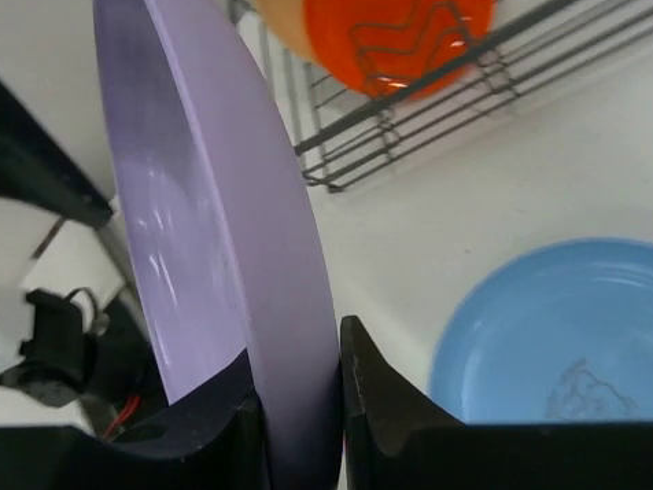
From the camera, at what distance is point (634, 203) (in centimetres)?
34.9

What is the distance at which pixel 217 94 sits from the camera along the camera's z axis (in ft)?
0.308

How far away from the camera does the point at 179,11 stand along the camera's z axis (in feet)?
0.325

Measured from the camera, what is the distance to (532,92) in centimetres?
42.1

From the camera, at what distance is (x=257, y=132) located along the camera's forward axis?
98 mm

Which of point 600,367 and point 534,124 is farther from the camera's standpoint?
point 534,124

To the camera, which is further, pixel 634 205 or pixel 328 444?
pixel 634 205

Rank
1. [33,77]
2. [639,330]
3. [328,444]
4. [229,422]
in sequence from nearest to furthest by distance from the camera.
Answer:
[229,422] → [328,444] → [639,330] → [33,77]

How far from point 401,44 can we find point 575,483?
17.95 inches

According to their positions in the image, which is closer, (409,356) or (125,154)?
(125,154)

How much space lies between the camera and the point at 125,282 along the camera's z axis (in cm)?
63.4

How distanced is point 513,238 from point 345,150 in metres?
0.185

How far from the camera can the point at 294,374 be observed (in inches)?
3.60

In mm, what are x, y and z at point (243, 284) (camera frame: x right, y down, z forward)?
(-13, 6, 85)

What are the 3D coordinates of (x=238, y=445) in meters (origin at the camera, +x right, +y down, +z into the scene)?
(-0.011, 0.025, 0.066)

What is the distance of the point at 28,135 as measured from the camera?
164 millimetres

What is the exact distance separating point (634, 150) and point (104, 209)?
337 millimetres

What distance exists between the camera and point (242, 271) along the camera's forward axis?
0.085m

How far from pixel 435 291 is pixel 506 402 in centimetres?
10.0

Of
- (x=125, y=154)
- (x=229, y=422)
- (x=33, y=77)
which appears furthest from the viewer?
(x=33, y=77)

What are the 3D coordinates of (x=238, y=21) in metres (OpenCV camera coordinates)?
(-0.116, -0.293, 0.718)

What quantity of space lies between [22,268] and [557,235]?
729 mm

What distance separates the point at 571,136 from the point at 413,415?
1.204 ft
